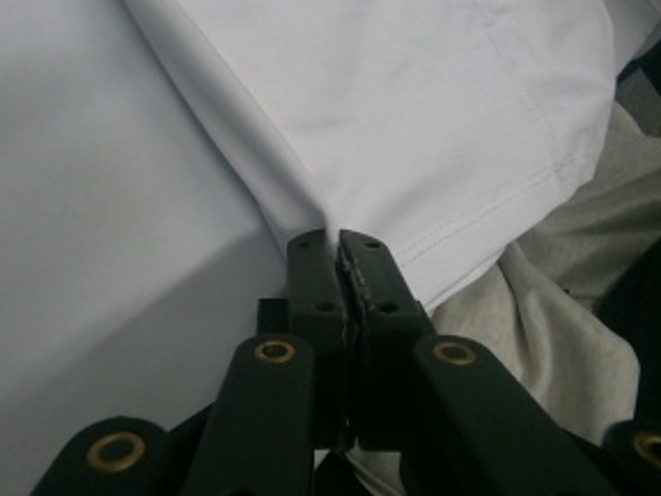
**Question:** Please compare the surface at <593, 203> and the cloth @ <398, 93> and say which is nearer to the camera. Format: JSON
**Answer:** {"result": "cloth @ <398, 93>"}

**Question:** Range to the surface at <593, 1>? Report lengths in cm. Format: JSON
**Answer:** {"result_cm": 21.6}

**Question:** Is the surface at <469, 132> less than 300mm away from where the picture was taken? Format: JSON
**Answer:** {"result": true}

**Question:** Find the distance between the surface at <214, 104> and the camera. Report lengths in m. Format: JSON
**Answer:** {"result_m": 0.094}

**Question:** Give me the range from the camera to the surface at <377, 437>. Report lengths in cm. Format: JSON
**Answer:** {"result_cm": 8.5}

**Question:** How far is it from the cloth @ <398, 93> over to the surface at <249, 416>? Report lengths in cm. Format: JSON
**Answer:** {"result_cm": 11.1}

